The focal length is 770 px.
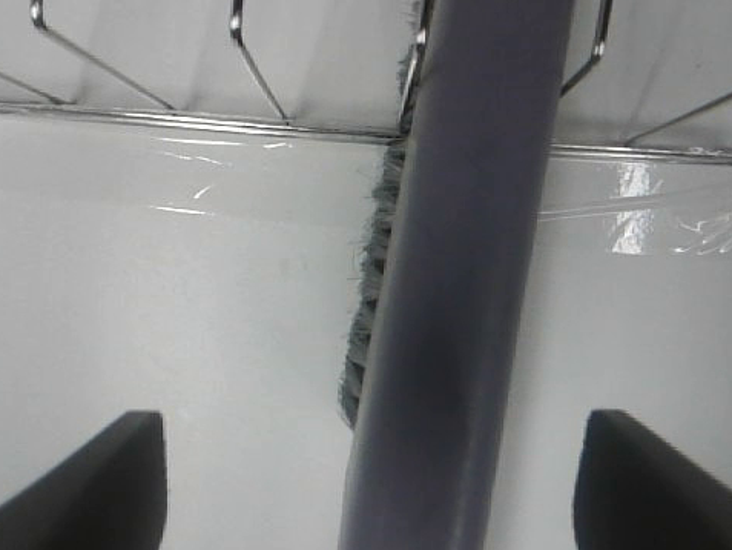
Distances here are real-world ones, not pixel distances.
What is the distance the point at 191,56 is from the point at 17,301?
0.344ft

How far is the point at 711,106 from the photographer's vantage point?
10.19 inches

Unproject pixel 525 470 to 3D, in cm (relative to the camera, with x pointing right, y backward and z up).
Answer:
(5.6, -27.2, -6.9)

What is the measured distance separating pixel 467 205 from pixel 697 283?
13.9 cm

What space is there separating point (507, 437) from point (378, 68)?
0.136 metres

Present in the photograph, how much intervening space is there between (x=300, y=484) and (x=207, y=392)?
0.046m

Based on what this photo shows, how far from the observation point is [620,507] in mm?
104

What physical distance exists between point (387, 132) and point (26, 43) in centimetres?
12.6

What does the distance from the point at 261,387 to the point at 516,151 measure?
144 millimetres

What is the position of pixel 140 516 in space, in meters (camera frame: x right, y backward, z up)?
(-0.031, -0.107, -0.033)

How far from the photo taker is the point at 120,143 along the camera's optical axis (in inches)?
10.45

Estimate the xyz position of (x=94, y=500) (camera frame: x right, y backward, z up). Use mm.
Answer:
(-32, -92, -26)

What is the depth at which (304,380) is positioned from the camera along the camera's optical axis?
27.2cm

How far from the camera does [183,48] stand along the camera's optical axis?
0.262 metres

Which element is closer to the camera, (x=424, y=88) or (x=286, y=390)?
(x=424, y=88)

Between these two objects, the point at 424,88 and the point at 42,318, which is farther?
the point at 42,318

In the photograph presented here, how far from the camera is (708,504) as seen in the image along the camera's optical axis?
0.293 feet

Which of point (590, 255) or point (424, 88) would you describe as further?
point (590, 255)

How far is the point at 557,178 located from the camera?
264mm

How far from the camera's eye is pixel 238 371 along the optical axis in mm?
272

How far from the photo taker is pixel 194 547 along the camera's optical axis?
27.8 centimetres
